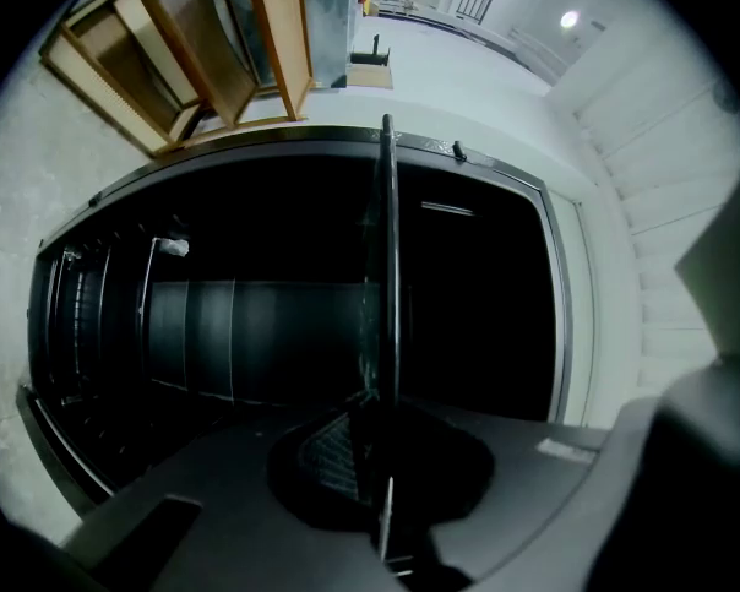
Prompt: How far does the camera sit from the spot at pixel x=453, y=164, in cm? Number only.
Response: 11.3

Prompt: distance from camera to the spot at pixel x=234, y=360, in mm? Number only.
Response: 333

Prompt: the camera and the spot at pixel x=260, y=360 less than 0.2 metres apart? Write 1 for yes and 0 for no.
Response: 0

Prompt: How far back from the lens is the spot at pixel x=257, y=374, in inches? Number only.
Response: 13.3

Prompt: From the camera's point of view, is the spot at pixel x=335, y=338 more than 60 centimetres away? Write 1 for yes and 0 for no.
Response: 0

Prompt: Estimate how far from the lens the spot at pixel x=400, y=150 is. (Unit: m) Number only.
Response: 0.110

